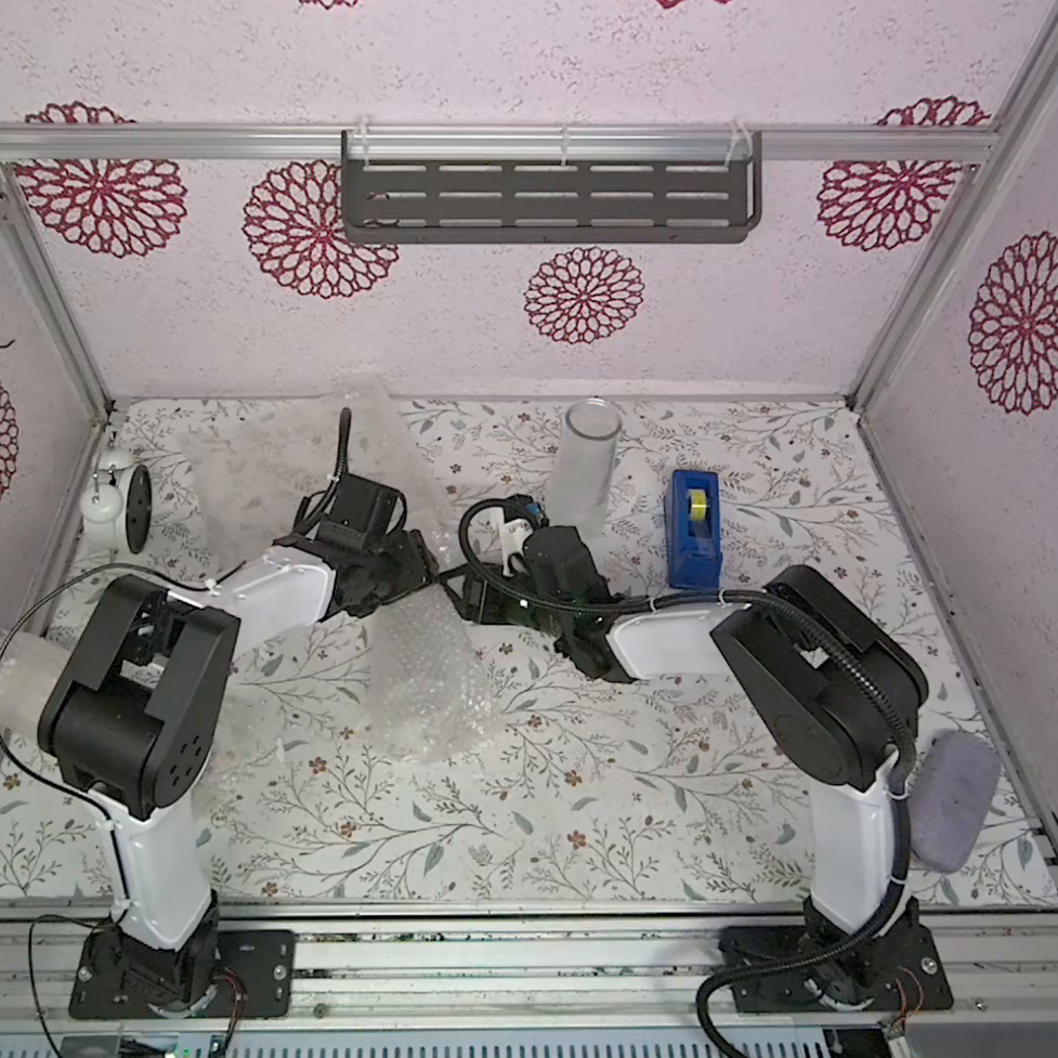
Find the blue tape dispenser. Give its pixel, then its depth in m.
(695, 540), 1.011 m
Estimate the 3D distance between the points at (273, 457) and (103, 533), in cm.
27.1
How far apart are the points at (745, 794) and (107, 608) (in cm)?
68.9
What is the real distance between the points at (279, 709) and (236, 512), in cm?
30.5
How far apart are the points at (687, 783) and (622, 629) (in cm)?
26.6
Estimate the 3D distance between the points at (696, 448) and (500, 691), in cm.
48.9
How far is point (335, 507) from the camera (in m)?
0.79
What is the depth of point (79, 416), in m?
1.25
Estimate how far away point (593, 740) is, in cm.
90.2
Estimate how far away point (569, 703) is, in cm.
93.2
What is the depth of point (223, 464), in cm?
116.5
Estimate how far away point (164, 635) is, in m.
0.55
